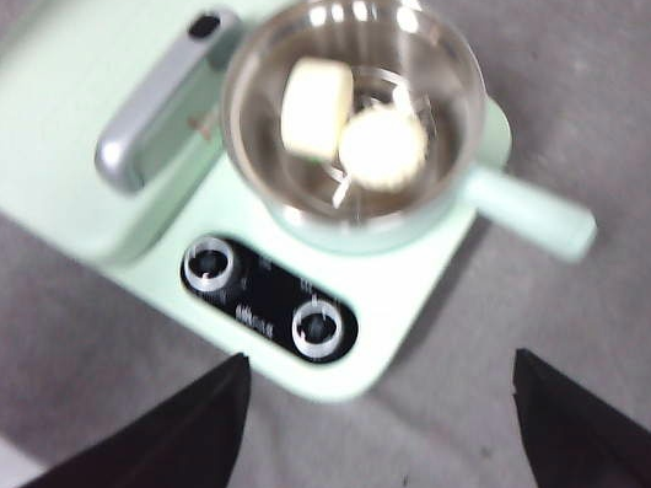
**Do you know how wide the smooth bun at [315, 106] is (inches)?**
Probably around 1.6 in.

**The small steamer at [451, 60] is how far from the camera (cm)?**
About 31.4 cm.

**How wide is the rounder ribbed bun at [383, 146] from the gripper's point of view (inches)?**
Maybe 2.1 in.

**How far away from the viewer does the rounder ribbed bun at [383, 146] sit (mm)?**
I'd estimate 332 mm.

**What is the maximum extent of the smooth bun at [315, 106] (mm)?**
Best guess, 61 mm.

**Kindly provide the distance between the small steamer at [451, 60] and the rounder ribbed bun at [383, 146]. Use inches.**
Roughly 2.4 in.

